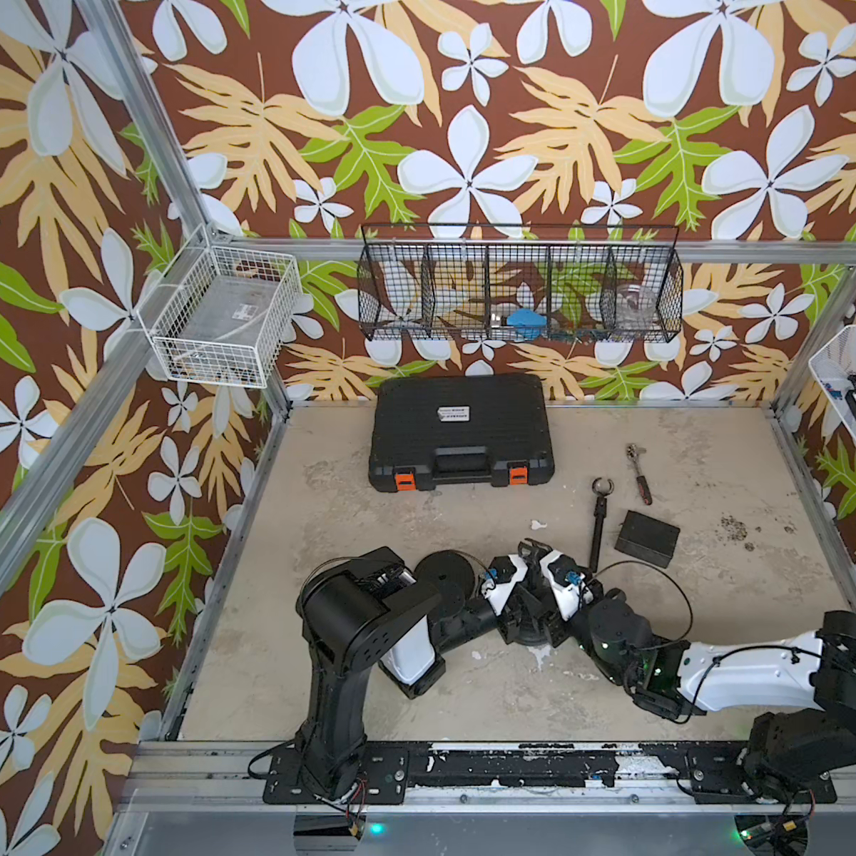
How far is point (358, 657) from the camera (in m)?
0.50
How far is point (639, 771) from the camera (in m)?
0.77
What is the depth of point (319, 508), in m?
1.05
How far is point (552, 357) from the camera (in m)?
1.17
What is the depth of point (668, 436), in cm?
117.8
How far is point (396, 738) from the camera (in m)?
0.79
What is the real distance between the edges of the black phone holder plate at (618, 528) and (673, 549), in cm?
10.5
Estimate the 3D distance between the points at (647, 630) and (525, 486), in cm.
49.5
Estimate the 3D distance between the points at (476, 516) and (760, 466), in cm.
62.5
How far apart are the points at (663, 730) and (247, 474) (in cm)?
94.9
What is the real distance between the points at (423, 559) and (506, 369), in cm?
47.8
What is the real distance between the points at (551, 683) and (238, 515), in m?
0.72
